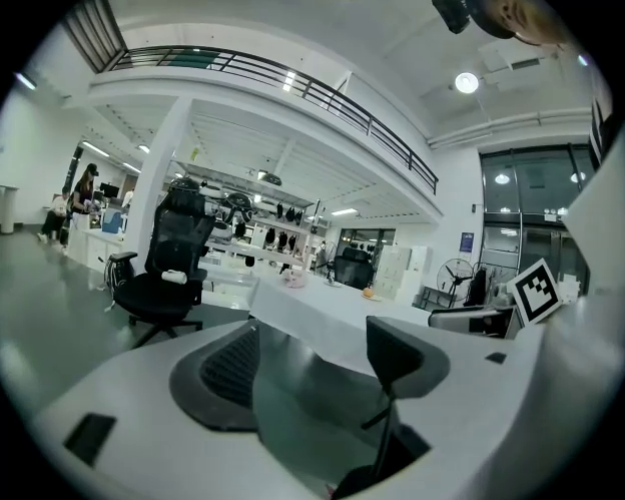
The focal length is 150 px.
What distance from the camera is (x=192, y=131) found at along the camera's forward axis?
1875 millimetres

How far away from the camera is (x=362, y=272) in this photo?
1854mm

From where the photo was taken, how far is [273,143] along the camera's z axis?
7.301 ft

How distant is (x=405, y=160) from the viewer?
258.1cm

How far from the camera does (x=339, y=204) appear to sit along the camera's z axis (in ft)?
13.464

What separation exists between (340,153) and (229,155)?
255.1 cm

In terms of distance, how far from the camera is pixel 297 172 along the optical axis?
3.149 m

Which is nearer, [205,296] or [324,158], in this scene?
[205,296]

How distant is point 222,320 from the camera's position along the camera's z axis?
52.61 inches

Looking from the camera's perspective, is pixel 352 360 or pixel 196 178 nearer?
pixel 352 360

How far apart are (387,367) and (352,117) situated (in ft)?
10.013

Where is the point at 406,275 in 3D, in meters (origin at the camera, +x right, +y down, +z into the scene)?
(2.321, 0.632, 3.363)

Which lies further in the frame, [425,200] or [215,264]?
[425,200]

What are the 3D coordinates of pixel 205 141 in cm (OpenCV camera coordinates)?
(-218.3, -219.8, 227.8)

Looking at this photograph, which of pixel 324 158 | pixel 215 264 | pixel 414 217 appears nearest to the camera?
pixel 215 264

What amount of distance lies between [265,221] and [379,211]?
150.27 inches

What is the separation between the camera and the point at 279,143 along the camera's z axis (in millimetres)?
2204

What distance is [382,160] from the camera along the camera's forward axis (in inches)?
82.18

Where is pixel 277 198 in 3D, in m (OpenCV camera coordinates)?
(-0.521, -0.770, 2.166)

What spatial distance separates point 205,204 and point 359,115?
276.4 cm

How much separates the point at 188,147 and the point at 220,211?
2.290 meters

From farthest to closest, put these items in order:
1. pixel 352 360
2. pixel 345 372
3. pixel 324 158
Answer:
pixel 324 158 > pixel 345 372 > pixel 352 360

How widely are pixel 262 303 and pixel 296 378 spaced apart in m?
0.682
